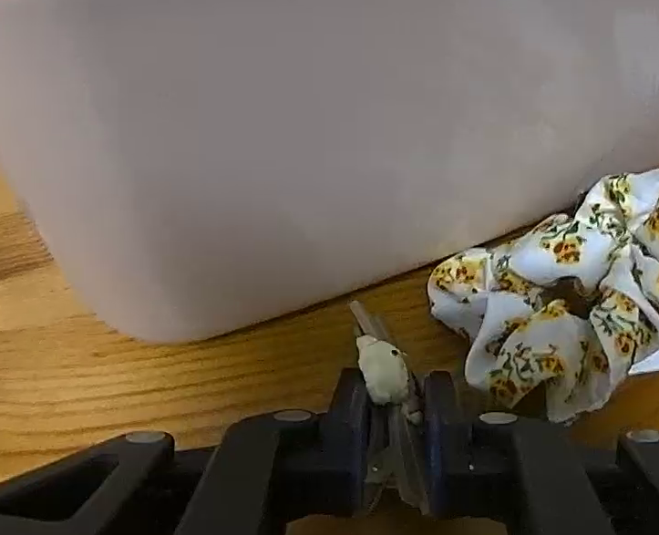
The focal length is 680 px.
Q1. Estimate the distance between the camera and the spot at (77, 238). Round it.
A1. The camera is separated from the spot at (77, 238) by 13 cm.

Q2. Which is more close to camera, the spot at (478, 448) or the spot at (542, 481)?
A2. In the comparison between the spot at (478, 448) and the spot at (542, 481), the closer to the camera is the spot at (542, 481).

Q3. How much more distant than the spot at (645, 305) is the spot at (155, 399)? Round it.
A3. Behind the spot at (645, 305), at a greater camera distance, sits the spot at (155, 399), by 4 cm.

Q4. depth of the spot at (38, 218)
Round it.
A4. The camera sees the spot at (38, 218) at a depth of 13 cm.

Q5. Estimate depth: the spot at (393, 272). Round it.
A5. The distance between the lens and the spot at (393, 272) is 18 cm.

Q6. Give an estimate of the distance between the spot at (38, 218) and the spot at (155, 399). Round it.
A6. The actual distance between the spot at (38, 218) and the spot at (155, 399) is close to 6 cm.

